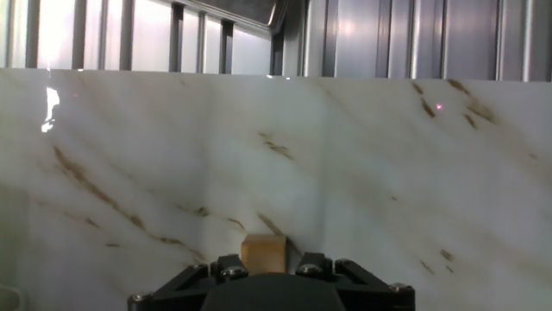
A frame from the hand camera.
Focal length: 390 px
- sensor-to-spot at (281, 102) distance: 30 cm
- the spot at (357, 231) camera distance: 29 cm
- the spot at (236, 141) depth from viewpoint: 30 cm
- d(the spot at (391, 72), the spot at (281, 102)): 9 cm
